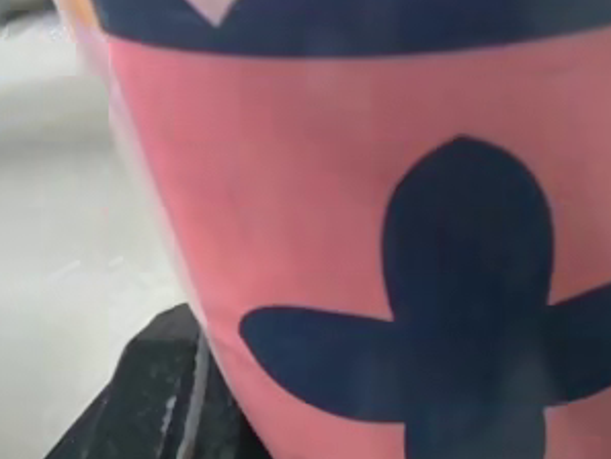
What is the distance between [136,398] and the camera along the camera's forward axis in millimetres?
66

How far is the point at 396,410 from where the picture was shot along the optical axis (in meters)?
0.056

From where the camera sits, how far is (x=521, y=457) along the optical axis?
5.7cm

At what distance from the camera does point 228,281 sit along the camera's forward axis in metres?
0.056

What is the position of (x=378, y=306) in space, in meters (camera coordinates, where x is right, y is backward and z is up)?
(0.005, -0.053, -0.005)

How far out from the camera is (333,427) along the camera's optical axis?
0.192 ft

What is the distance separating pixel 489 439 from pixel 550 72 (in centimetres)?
2.6

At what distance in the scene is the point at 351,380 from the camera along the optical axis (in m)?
0.056

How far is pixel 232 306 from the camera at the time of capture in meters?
0.057

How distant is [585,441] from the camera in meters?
0.057

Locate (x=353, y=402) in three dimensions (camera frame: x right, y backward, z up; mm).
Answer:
(3, -56, -12)
